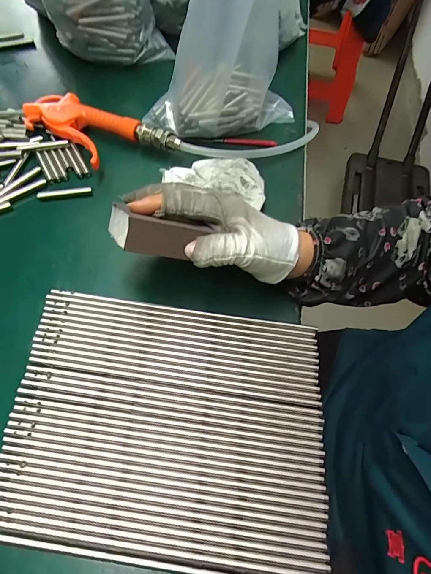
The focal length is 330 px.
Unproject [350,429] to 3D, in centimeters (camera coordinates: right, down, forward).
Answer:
(13.4, 14.2, 33.5)

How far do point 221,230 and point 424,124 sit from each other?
5.667 feet

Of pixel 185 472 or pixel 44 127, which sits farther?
pixel 44 127

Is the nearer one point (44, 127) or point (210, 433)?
point (210, 433)

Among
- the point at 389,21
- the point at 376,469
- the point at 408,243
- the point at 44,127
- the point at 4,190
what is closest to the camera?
the point at 376,469

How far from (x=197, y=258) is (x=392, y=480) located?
20.9cm

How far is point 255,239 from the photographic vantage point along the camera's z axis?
24.8cm

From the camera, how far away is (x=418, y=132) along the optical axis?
1529 millimetres

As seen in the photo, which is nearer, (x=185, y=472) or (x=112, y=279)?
(x=185, y=472)

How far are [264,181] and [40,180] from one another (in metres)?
0.249

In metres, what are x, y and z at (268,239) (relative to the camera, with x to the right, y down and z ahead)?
(0.040, -0.036, 0.255)

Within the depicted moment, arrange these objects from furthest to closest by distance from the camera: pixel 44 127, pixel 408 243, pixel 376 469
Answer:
1. pixel 44 127
2. pixel 408 243
3. pixel 376 469

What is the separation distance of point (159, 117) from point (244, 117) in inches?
4.17

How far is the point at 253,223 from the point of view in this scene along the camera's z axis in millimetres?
256

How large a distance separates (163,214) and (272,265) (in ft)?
0.305

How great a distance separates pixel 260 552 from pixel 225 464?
6.6cm

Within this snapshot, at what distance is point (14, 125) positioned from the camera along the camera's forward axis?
1.320 feet

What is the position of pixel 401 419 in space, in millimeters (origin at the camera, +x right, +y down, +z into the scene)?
(135, 96, 245)

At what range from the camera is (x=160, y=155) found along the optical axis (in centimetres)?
39.9

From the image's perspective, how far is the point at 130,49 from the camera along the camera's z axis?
1.453 ft

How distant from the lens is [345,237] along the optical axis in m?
0.294

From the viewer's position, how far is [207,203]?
0.824 ft

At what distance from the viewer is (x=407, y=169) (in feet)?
4.591
